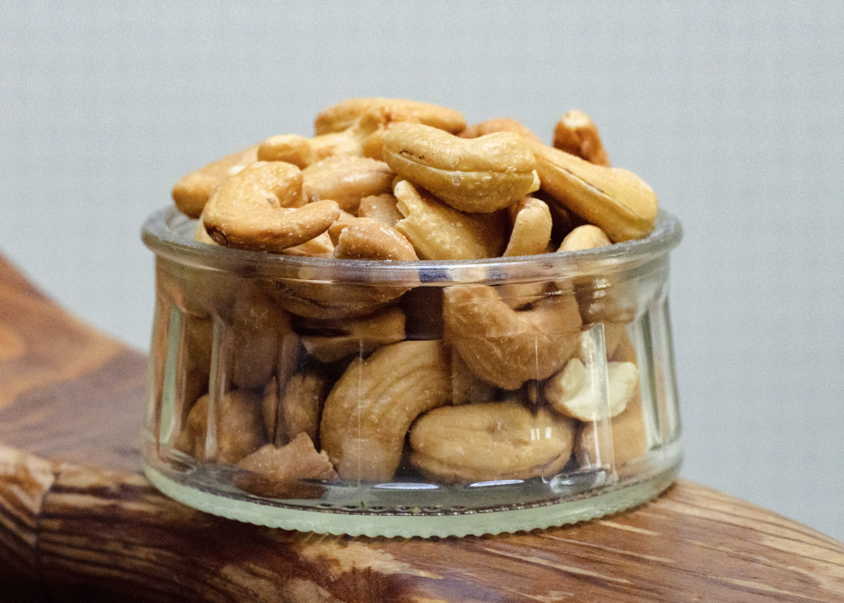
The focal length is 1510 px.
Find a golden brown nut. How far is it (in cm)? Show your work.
Location: (490, 442)
Edges: (410, 444), (572, 441)
Apparent size = √((572 − 410)² + (444 − 441)²) = 162 px
Actual size ≈ 2.4 cm
Depth = focal length × actual size ÷ apparent size = 1510 × 2.4 ÷ 162 = 22.4 cm
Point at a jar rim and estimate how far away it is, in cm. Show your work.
Location: (428, 273)
Edges: (145, 243), (673, 247)
Apparent size = √((673 − 145)² + (247 − 243)²) = 528 px
Actual size ≈ 7.9 cm
Depth = focal length × actual size ÷ apparent size = 1510 × 7.9 ÷ 528 = 22.6 cm
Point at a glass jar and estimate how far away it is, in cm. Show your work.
Location: (413, 385)
Edges: (147, 385), (674, 389)
Apparent size = √((674 − 147)² + (389 − 385)²) = 527 px
Actual size ≈ 8.0 cm
Depth = focal length × actual size ÷ apparent size = 1510 × 8.0 ÷ 527 = 22.9 cm
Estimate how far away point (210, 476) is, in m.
0.239
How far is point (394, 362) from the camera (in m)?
0.225
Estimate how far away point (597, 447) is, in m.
0.235
